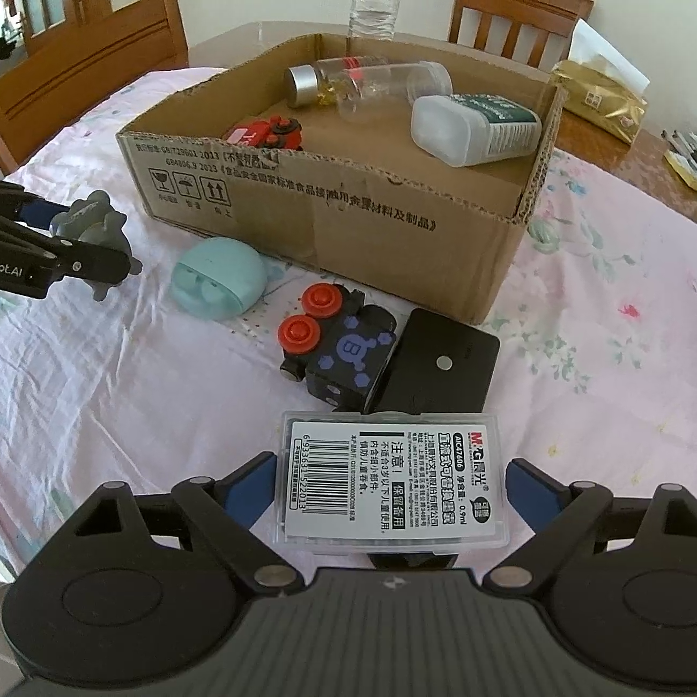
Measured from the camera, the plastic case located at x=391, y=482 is 5.1 inches away.
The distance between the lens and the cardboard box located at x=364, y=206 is 6.6 inches.
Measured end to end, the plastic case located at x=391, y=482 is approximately 3.1 inches.
